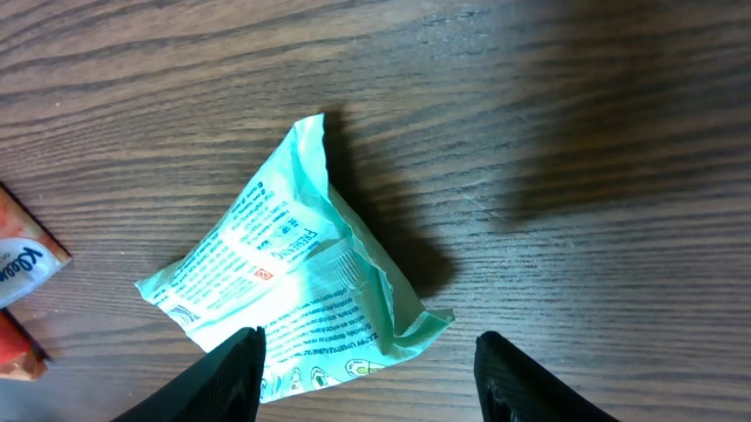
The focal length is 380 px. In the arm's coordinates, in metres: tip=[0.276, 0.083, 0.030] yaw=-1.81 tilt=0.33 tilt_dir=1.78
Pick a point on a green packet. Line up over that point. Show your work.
Green packet: pixel (290, 271)
Where the gripper would land: (391, 295)
Gap right in the image: about -0.034 m
Gap up in the image: about -0.001 m
Image right, in the arm's axes = (cos(yaw), sin(yaw)) = (cos(-1.81), sin(-1.81)) = (-0.237, -0.972)
Image up, in the arm's axes = (-sin(yaw), cos(yaw)) = (0.972, -0.237)
Move = gap right * image right + gap up * image up = -0.034 * (-0.237, -0.972) + (-0.001) * (0.972, -0.237) = (0.007, 0.033) m
Goal = tip + move = (0.276, 0.083) + (0.007, 0.033) = (0.283, 0.116) m
Length of the move = sqrt(0.007^2 + 0.033^2) = 0.034 m
Lined up already (within 0.02 m)? 0.034 >= 0.02, so no
